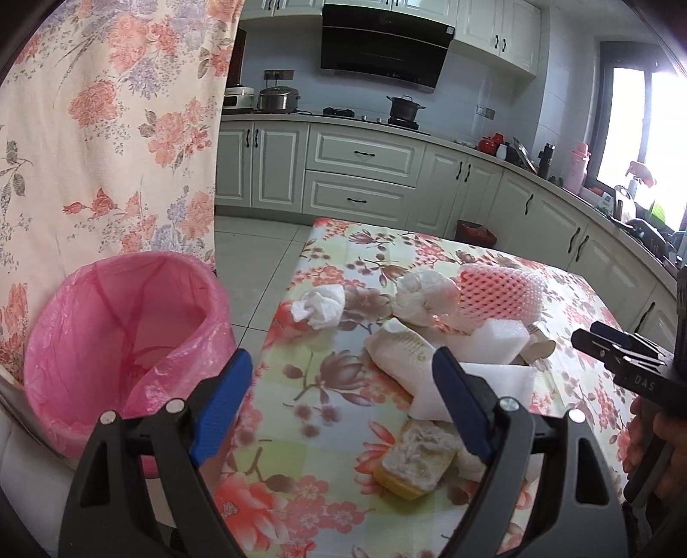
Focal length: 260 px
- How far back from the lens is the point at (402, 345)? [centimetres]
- 25.4 cm
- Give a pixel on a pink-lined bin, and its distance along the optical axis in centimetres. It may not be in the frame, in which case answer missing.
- (125, 343), 28.0 cm
